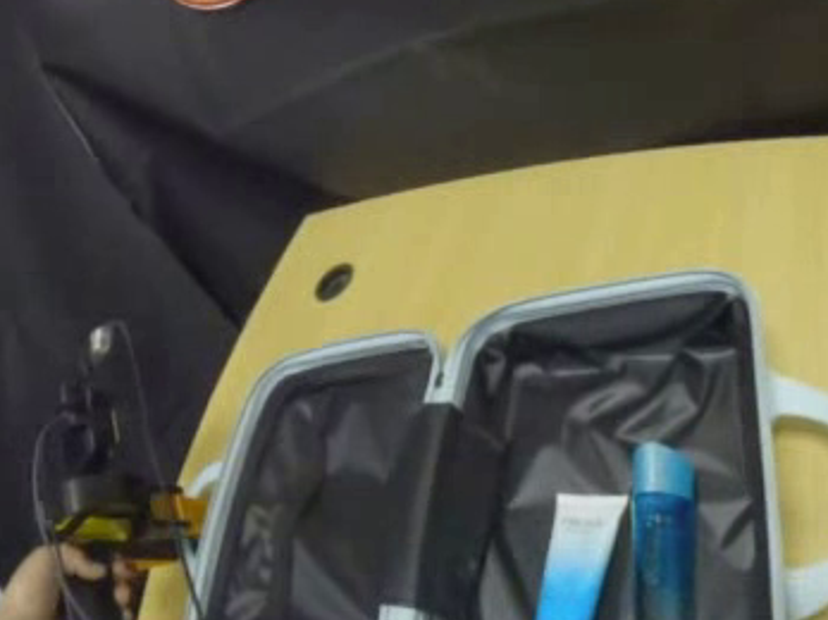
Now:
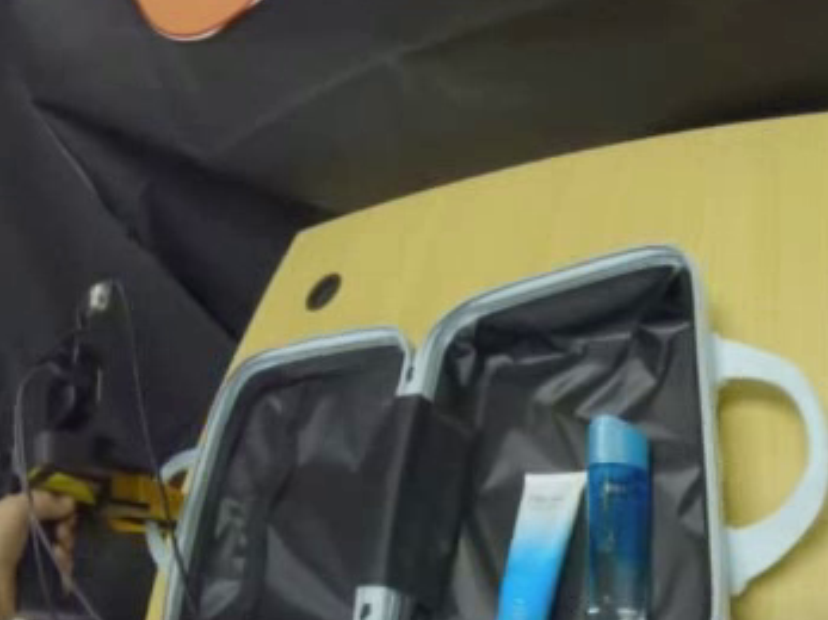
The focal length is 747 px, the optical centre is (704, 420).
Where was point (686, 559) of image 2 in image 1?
[733, 593]
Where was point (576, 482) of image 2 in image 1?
[614, 507]
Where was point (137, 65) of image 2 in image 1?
[152, 32]
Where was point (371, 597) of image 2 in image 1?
[397, 617]
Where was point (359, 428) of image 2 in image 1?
[388, 437]
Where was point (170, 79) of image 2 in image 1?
[186, 49]
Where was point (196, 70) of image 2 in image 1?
[214, 41]
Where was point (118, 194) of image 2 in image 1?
[121, 164]
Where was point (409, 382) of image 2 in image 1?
[437, 390]
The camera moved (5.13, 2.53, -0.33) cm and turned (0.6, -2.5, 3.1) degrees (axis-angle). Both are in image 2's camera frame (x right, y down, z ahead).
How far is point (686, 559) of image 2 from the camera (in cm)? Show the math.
Same point in image 1: (733, 593)
Lens distortion: too large to triangulate
Depth by eye ≈ 43.8 cm
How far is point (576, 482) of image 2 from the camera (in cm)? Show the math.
Same point in image 1: (614, 507)
Lens distortion: too large to triangulate
Depth by eye ≈ 49.0 cm
